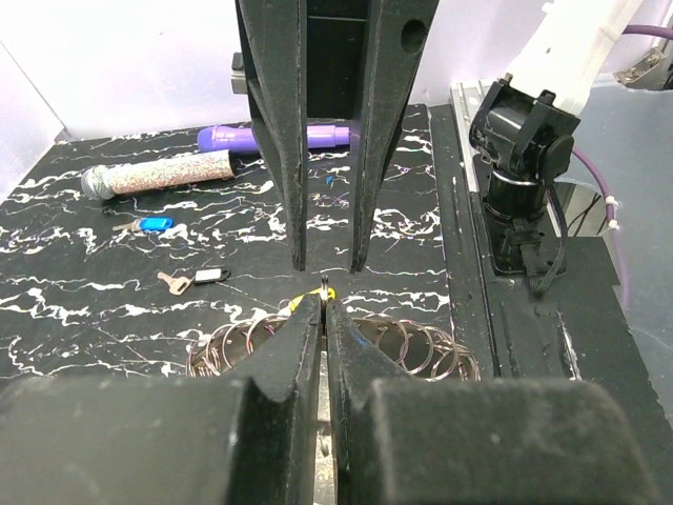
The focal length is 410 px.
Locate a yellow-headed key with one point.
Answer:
(296, 302)

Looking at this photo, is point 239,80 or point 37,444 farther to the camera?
point 239,80

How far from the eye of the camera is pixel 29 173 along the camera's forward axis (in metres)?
0.73

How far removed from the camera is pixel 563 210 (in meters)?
0.47

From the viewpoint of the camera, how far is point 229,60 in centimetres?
66.5

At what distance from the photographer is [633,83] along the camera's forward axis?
0.60 m

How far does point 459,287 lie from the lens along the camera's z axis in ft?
1.45

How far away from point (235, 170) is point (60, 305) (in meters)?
0.29

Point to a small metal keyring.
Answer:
(326, 282)

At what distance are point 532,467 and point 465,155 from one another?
58.8 cm

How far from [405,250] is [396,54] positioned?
1.159ft

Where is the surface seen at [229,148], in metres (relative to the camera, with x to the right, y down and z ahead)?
(-0.149, -0.161, 0.620)

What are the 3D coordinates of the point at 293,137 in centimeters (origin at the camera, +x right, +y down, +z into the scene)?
(-1.1, -3.9, 13.6)

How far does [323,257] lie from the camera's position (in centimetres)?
48.5

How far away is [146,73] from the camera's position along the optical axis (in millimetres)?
699

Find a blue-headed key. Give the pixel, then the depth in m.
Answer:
(156, 223), 0.572 m

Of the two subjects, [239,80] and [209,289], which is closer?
[239,80]

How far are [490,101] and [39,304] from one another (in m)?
0.57

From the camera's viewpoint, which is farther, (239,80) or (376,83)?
(239,80)

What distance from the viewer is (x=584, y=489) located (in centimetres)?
2.9

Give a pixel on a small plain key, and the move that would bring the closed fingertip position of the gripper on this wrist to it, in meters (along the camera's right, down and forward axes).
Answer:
[174,282], offset (-0.185, 0.014, 0.348)
